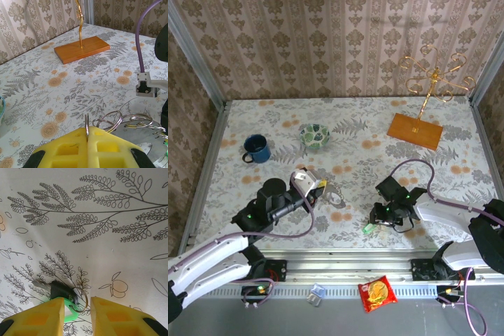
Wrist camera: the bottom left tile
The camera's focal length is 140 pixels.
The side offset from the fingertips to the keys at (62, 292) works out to 1.1 centimetres to the left.
